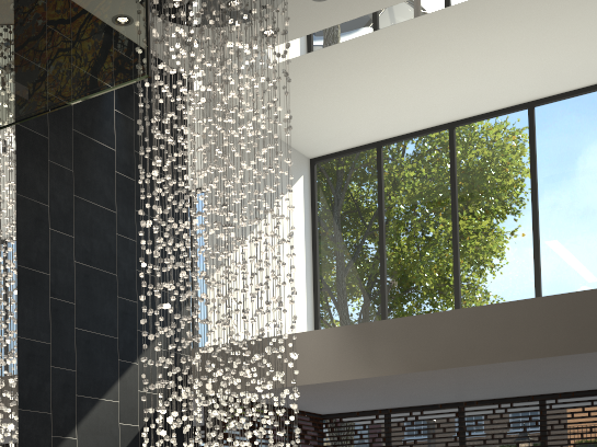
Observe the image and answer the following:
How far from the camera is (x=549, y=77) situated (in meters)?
10.5

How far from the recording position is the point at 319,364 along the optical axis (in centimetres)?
876

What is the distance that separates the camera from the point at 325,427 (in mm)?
11026

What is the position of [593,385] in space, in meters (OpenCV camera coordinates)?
(2.88, 1.57, 9.41)

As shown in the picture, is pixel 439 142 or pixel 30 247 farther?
pixel 439 142

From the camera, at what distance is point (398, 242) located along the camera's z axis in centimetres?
1131

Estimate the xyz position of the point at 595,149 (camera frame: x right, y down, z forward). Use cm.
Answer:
(301, -68, 1052)

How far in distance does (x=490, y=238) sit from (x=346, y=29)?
9.51 feet

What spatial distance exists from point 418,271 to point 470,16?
9.58ft

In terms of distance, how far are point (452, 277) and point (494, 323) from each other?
2.80m

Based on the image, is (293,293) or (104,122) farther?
(104,122)

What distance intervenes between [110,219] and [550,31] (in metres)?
4.38

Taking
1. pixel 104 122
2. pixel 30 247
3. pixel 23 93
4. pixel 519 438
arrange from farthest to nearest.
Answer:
pixel 519 438 > pixel 104 122 > pixel 30 247 > pixel 23 93

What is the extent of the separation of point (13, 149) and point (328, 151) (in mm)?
5119

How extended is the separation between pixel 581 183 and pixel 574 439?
2.65 metres

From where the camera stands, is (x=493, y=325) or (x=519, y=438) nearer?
(x=493, y=325)

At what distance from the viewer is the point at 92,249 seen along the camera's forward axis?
812 cm

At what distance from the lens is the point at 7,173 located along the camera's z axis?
7.41m

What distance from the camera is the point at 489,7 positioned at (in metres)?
9.13

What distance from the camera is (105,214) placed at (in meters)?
8.38

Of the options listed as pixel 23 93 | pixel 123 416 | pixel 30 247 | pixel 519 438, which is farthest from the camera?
pixel 519 438

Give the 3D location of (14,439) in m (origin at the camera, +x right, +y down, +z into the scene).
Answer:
(-2.13, 1.57, 6.83)

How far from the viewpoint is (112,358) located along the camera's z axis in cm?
805
